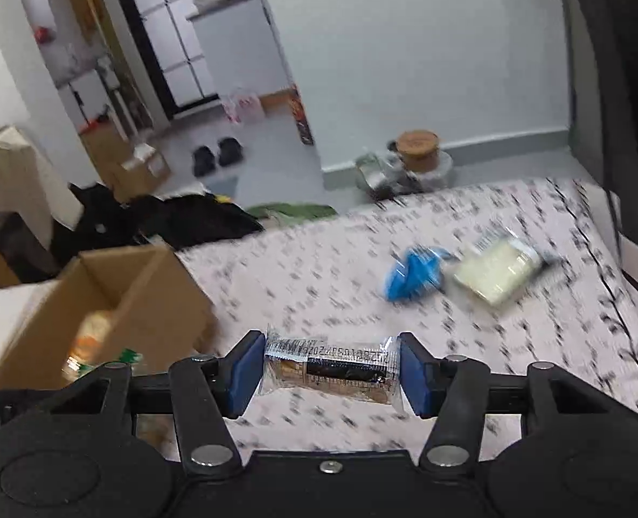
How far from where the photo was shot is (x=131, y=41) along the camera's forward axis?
271.1 centimetres

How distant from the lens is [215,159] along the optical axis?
2.103 meters

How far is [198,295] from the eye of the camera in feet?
1.143

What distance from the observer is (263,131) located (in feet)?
7.245

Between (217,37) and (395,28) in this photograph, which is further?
(217,37)

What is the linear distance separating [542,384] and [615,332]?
0.198 m

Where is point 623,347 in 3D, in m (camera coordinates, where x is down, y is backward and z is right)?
(0.059, -0.199, 0.193)

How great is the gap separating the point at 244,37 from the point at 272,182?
1261 mm

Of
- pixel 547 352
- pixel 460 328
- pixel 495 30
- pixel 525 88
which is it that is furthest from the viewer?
pixel 525 88

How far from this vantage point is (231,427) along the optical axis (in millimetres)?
292

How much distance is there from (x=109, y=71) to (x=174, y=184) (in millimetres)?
1531

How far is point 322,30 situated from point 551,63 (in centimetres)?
79.3

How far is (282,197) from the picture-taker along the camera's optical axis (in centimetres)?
157.1

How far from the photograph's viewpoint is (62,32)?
2.350m

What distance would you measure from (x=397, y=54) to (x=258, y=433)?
1.234 m

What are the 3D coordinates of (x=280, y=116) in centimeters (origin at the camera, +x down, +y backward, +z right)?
(-86.0, -233.0, -23.7)

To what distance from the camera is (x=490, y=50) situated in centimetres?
111.2

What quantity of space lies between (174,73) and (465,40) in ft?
8.643

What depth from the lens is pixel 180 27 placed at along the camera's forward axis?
2684mm

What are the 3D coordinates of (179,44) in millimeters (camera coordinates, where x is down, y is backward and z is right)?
(-1715, -2779, -1138)

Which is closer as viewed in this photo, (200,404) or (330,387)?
(200,404)

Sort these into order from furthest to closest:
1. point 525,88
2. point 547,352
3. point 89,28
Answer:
point 89,28 → point 525,88 → point 547,352

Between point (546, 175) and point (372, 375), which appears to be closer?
point (372, 375)
